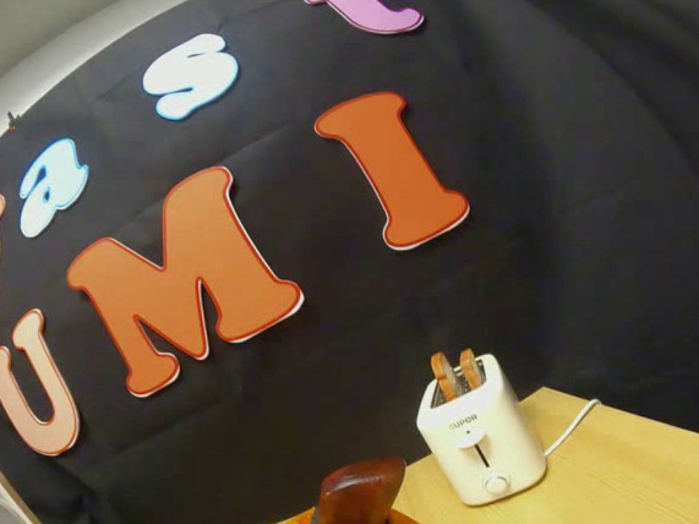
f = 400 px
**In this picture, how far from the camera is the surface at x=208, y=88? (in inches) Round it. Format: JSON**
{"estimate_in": 26}

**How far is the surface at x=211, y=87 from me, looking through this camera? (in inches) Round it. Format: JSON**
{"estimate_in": 26}

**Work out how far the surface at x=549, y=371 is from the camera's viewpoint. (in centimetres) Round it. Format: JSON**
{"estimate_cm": 66}

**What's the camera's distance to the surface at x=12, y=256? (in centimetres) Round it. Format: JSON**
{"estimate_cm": 70}

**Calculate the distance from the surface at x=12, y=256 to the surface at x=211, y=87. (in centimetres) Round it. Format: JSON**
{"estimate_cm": 64}

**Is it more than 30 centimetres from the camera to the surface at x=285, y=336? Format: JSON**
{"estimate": true}

